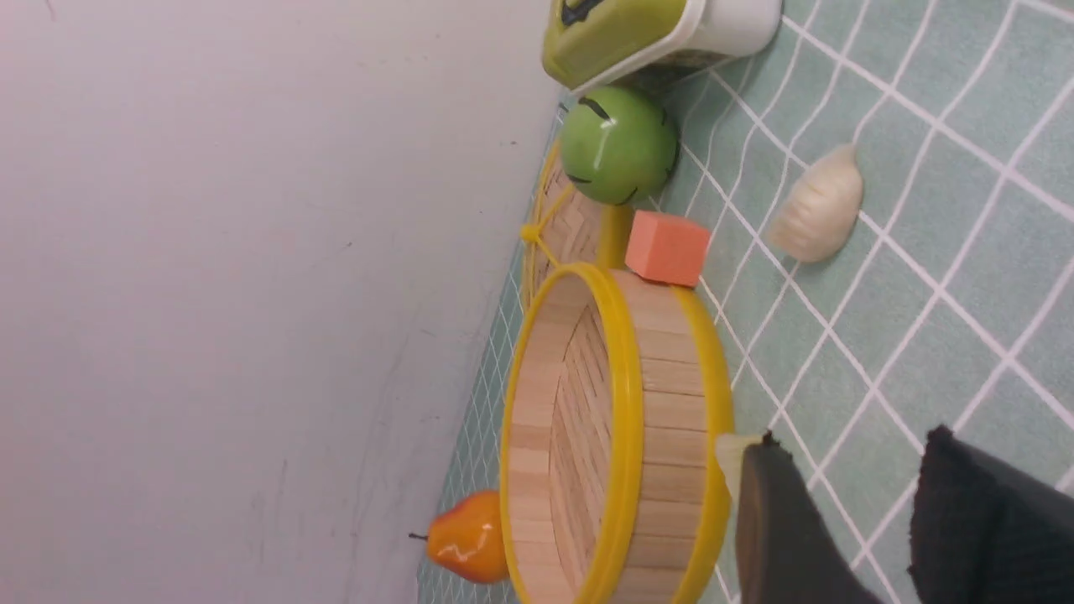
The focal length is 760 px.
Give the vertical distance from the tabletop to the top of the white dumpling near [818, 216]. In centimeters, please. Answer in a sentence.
Its top is 2.3cm up.

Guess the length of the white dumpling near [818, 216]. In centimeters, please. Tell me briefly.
Probably 5.0cm.

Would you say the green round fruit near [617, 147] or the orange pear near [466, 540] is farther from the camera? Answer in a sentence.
The orange pear is more distant.

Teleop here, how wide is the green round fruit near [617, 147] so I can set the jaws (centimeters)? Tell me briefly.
About 7.5cm across.

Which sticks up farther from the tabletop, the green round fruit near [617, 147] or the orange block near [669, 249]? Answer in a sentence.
It's the green round fruit.

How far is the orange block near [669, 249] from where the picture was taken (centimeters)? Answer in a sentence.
It's roughly 44.3cm from the lens.

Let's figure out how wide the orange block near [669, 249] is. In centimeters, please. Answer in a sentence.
My estimate is 4.6cm.

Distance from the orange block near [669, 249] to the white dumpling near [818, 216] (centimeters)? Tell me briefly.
Roughly 12.4cm in a straight line.

